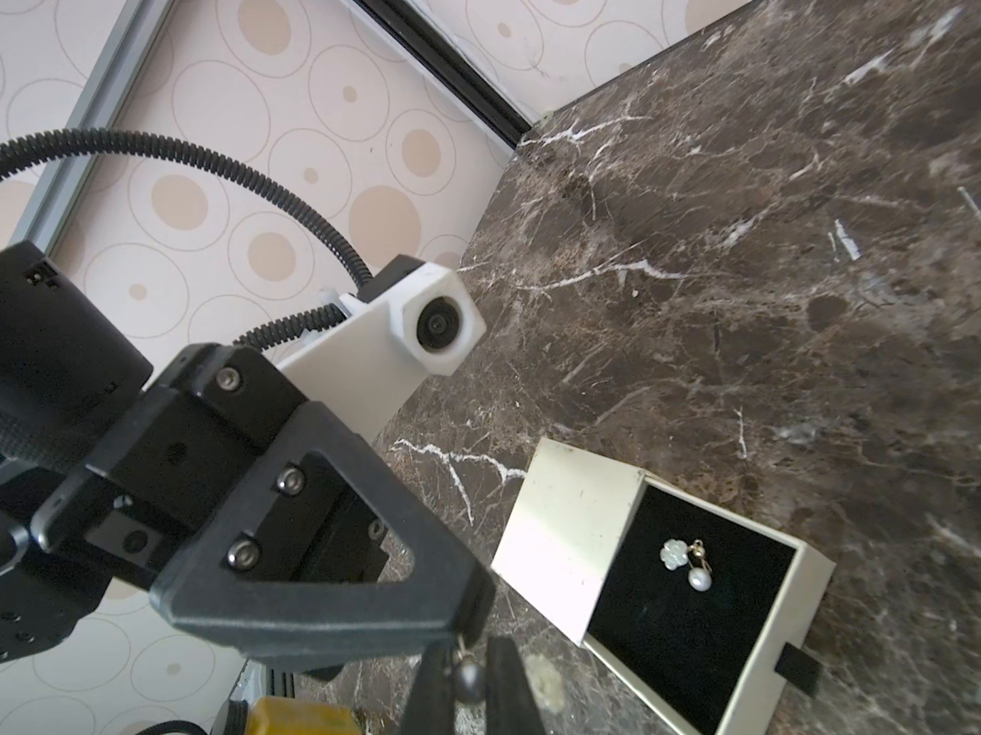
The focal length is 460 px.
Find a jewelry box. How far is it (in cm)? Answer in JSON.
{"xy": [562, 537], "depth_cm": 23.2}
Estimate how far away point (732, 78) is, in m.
0.321
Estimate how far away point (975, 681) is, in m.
0.132
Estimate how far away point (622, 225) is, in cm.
35.7
